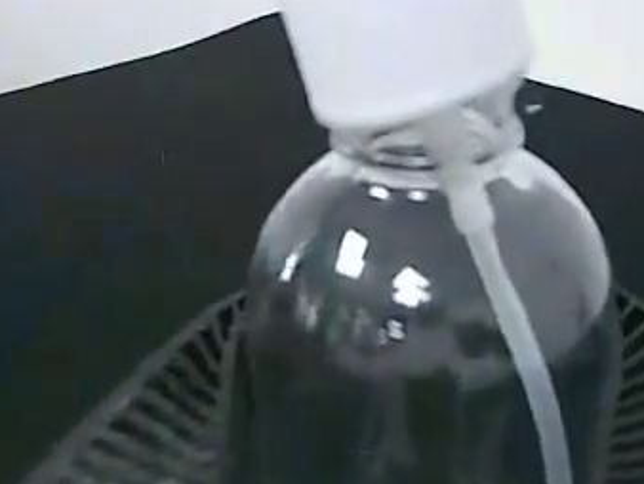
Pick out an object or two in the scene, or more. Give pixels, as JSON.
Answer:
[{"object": "capped bottle", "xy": [408, 414]}]

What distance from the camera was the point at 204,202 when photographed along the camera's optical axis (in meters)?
0.283

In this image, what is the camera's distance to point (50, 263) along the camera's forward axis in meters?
0.259

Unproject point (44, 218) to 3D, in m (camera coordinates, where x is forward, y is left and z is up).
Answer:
(0.278, 0.086, 0.008)

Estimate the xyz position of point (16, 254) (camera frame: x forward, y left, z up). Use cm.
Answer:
(26.4, 8.9, -0.3)

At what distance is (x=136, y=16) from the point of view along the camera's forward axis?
636mm

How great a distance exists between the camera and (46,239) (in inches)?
10.59

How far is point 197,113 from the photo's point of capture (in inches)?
13.19

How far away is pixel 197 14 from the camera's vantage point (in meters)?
0.580

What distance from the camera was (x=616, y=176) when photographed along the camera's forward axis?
11.47 inches

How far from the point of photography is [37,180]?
0.973ft
